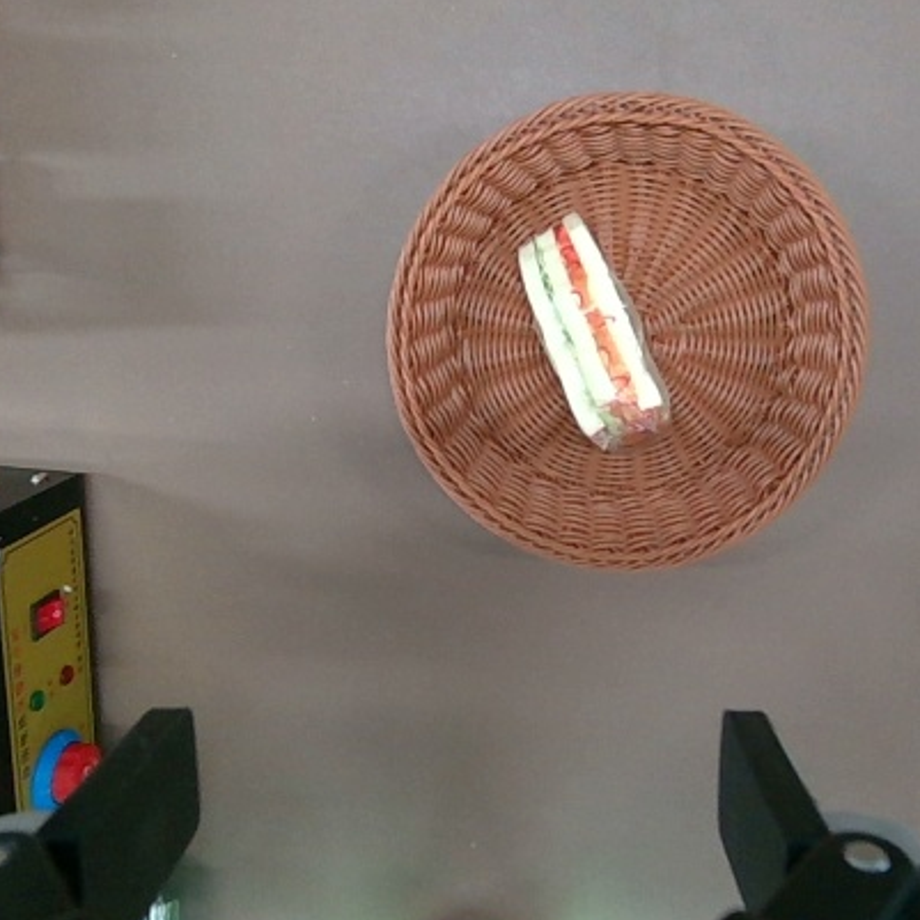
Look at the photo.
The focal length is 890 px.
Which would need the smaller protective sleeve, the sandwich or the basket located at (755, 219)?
The sandwich
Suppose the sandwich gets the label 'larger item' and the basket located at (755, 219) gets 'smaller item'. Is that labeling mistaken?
Yes
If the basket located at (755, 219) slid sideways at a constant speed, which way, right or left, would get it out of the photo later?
Left
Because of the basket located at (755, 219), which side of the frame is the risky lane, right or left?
Right
